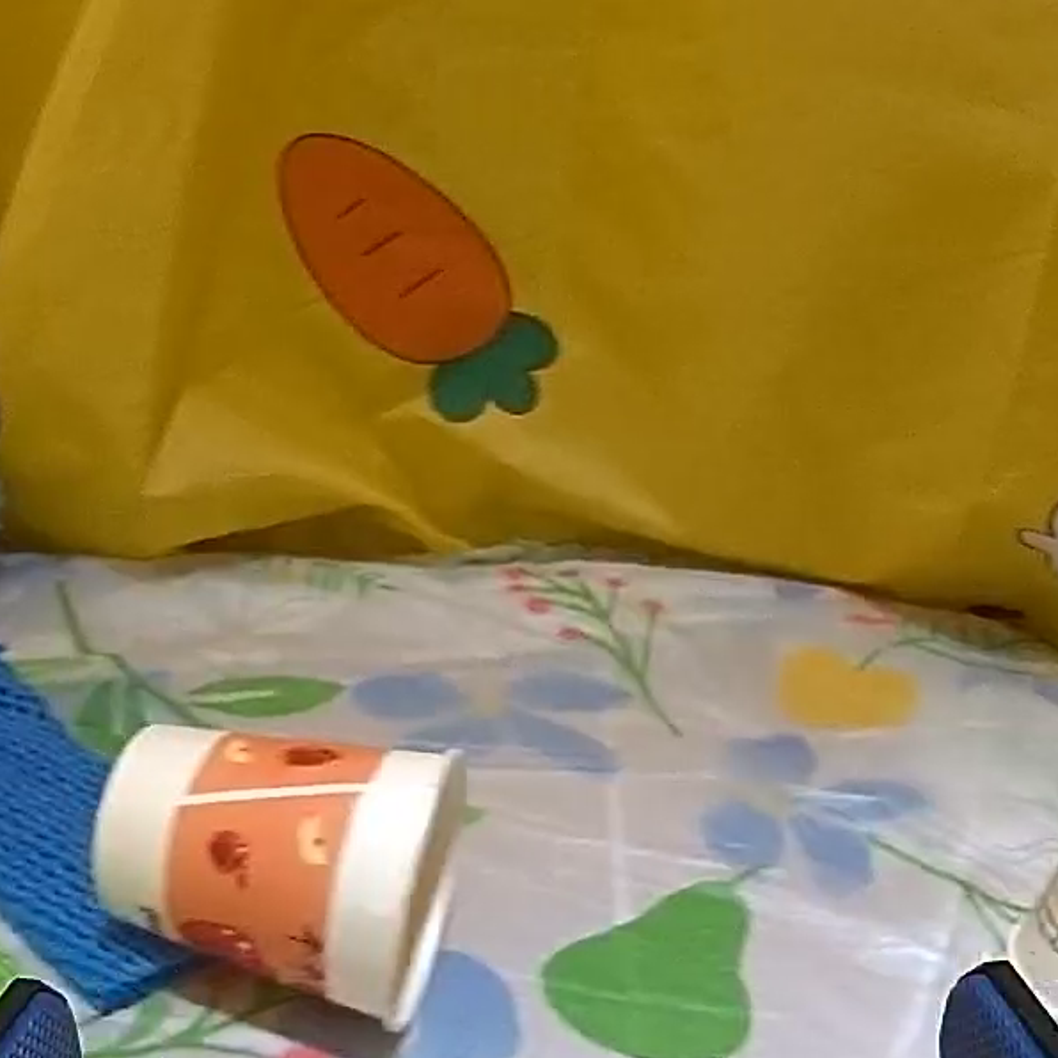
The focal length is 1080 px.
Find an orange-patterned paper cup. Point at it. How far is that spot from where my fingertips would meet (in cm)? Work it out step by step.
Where the fingertips would meet: pixel (507, 972), depth ≈ 13.1 cm
Orange-patterned paper cup: pixel (281, 867), depth ≈ 23.5 cm
Forward = object depth - fingertip depth = 23.5 - 13.1 = 10.4 cm
Right of the fingertips ≈ -5.0 cm
Down from the fingertips ≈ 0.5 cm
Distance = √(forward² + right² + down²) = √(10.4² + (-5.0)² + 0.5²) = 11.6 cm
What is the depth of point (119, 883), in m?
0.25
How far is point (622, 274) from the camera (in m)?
0.47
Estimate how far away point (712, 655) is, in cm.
47.1
